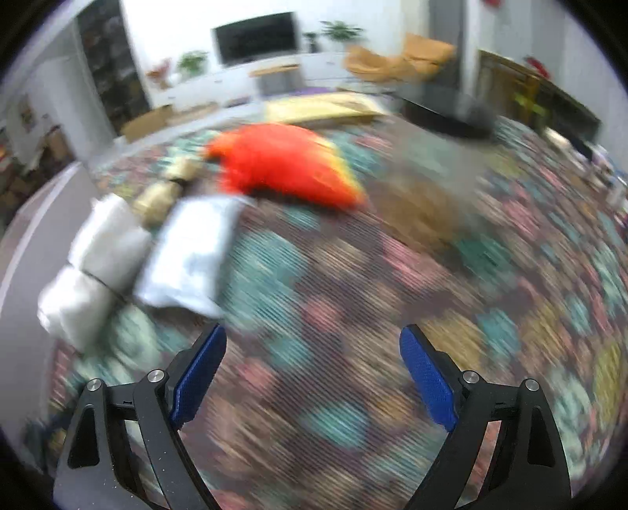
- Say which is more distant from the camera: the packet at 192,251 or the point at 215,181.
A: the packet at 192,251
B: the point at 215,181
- B: the point at 215,181
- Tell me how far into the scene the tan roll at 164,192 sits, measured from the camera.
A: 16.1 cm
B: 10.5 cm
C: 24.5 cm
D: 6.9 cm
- C: 24.5 cm
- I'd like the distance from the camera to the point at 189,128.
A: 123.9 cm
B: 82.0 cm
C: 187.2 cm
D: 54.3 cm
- C: 187.2 cm
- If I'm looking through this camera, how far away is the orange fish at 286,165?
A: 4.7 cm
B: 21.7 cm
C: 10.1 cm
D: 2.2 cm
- B: 21.7 cm
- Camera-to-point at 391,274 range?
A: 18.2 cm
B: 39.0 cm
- A: 18.2 cm
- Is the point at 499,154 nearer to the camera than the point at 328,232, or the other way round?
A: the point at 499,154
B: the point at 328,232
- B: the point at 328,232
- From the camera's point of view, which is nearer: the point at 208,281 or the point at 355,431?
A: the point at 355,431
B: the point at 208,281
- A: the point at 355,431
